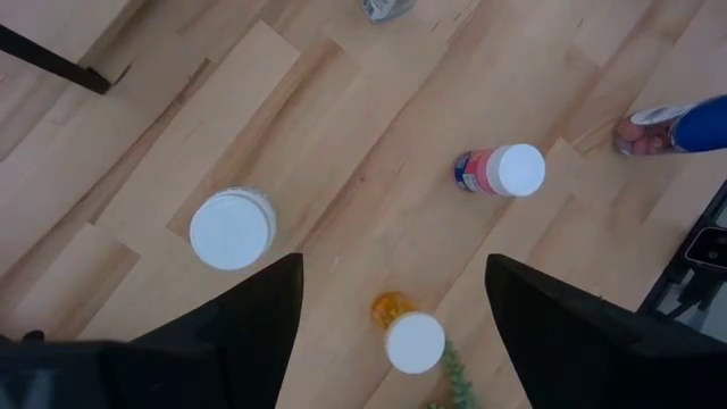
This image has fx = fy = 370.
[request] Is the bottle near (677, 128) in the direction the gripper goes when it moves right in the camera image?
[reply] Yes.
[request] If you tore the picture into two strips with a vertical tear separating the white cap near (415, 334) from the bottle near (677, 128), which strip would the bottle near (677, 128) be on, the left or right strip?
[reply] Right.
